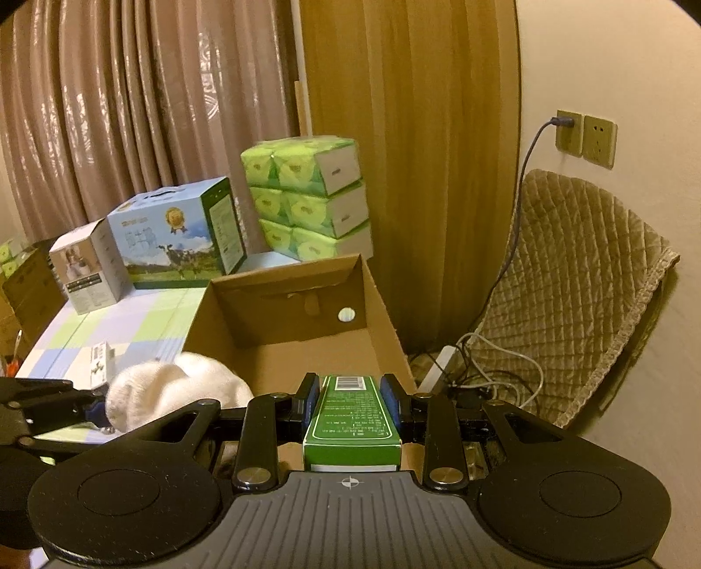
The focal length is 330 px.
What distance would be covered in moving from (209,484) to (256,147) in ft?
2.244

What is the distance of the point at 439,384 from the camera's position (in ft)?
2.439

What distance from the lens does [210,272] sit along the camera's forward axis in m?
0.628

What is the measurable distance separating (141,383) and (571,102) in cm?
77.8

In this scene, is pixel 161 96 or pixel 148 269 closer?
pixel 148 269

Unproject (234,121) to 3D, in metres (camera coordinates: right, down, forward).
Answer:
(-0.512, -0.810, 1.233)

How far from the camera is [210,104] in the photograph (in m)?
1.144

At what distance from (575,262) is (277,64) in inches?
52.77

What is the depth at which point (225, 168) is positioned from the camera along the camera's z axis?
1.314 metres

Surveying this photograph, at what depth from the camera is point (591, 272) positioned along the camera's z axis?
465mm

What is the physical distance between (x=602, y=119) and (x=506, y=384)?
637 millimetres

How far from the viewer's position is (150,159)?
1.218 m

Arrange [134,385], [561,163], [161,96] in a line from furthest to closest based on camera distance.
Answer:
[161,96]
[561,163]
[134,385]

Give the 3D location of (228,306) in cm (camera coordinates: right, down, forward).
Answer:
(-17.0, 0.5, 43.9)

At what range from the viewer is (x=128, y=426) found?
0.455 ft

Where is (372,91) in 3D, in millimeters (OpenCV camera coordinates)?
(46, -436, 574)

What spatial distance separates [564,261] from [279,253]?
2.019ft

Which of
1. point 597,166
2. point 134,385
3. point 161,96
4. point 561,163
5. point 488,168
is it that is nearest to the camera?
point 134,385

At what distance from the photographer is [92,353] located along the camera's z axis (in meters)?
0.462

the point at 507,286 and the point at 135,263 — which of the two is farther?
the point at 507,286

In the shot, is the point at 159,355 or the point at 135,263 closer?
the point at 159,355

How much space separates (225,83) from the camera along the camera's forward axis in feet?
3.680
